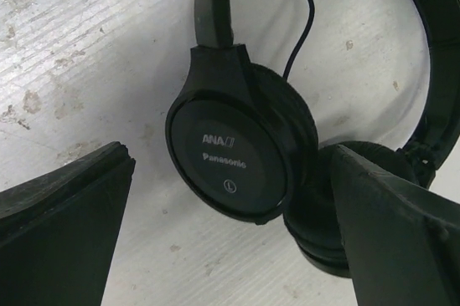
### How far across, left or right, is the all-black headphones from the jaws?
1.0 centimetres to the right

